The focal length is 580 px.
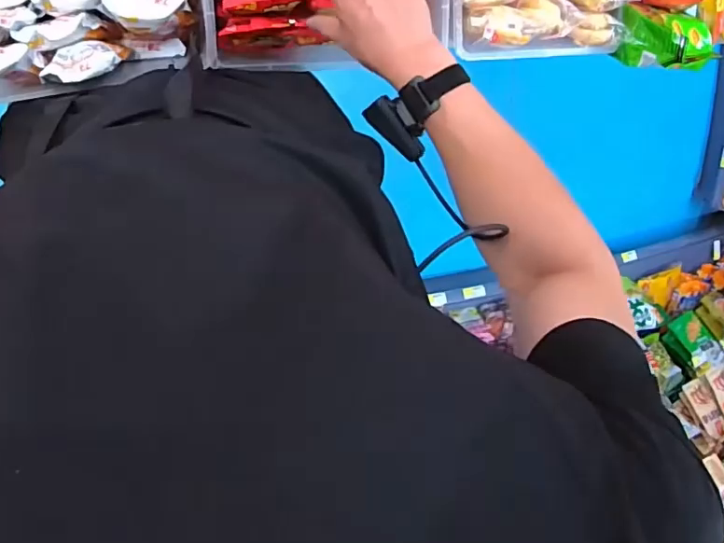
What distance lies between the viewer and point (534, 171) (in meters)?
0.454

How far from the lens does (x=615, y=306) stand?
411 mm

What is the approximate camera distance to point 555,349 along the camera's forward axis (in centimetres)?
37.9

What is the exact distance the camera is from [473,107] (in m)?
0.491

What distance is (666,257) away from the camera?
2.376 metres

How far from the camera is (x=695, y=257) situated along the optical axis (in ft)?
7.836

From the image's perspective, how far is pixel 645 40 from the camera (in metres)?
0.724

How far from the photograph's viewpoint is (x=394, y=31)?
0.495m
